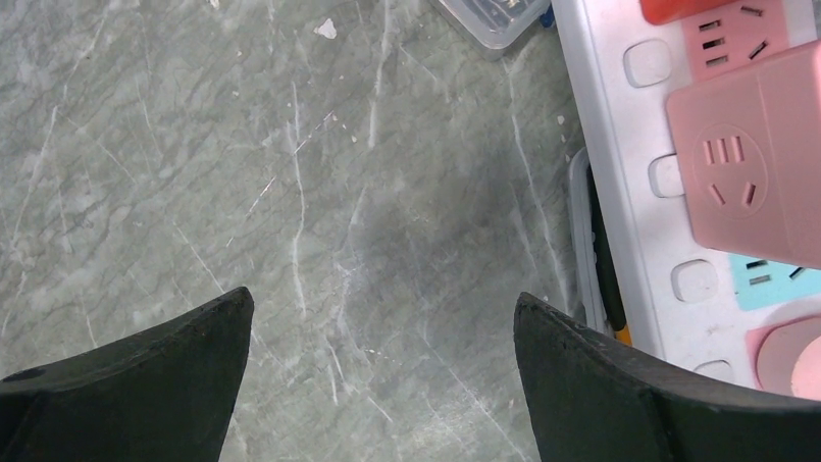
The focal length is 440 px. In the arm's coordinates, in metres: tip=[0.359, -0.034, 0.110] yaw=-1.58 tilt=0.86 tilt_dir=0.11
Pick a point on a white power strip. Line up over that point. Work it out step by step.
White power strip: at (688, 321)
Spot straight below the gripper: (414, 272)
Offset right in the image ≈ 0.114 m
Offset up in the image ≈ -0.011 m
Image right, in the arm's axes = (cos(yaw), sin(yaw)) = (cos(-1.58), sin(-1.58)) = (-0.009, -1.000)
Image up, in the arm's axes = (-sin(yaw), cos(yaw)) = (1.000, -0.009)
Move = offset right × image right + offset up × image up = 0.114 × (-0.009, -1.000) + (-0.011) × (1.000, -0.009) = (-0.012, -0.114) m
New position = tip + move = (0.359, -0.034) + (-0.012, -0.114) = (0.347, -0.148) m
Length of the move = √((-0.012)² + (-0.114)²) = 0.115 m
Lined up already (within 0.02 m)? 0.115 ≥ 0.02, so no
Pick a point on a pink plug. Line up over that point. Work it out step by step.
Pink plug: at (752, 117)
Spot straight below the gripper: (414, 272)
Offset right in the image ≈ 0.107 m
Offset up in the image ≈ 0.057 m
Image right, in the arm's axes = (cos(yaw), sin(yaw)) = (cos(-1.58), sin(-1.58)) = (-0.009, -1.000)
Image up, in the arm's axes = (-sin(yaw), cos(yaw)) = (1.000, -0.009)
Move = offset right × image right + offset up × image up = 0.107 × (-0.009, -1.000) + 0.057 × (1.000, -0.009) = (0.056, -0.108) m
New position = tip + move = (0.359, -0.034) + (0.056, -0.108) = (0.415, -0.142) m
Length of the move = √(0.056² + (-0.108)²) = 0.122 m
Lined up already (within 0.02 m)? 0.122 ≥ 0.02, so no
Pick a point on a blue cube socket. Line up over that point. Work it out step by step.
Blue cube socket: at (772, 283)
Spot straight below the gripper: (414, 272)
Offset right in the image ≈ 0.144 m
Offset up in the image ≈ 0.005 m, after correcting for the viewing angle (in raw pixels, the point is below the landing spot)
Image right, in the arm's axes = (cos(yaw), sin(yaw)) = (cos(-1.58), sin(-1.58)) = (-0.009, -1.000)
Image up, in the arm's axes = (-sin(yaw), cos(yaw)) = (1.000, -0.009)
Move = offset right × image right + offset up × image up = 0.144 × (-0.009, -1.000) + 0.005 × (1.000, -0.009) = (0.004, -0.144) m
New position = tip + move = (0.359, -0.034) + (0.004, -0.144) = (0.363, -0.178) m
Length of the move = √(0.004² + (-0.144)²) = 0.144 m
Lined up already (within 0.02 m)? 0.144 ≥ 0.02, so no
